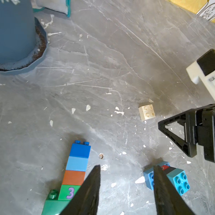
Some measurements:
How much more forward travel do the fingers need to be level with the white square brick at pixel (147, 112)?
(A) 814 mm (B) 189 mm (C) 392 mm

B

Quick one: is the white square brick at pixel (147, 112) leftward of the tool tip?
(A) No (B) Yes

A

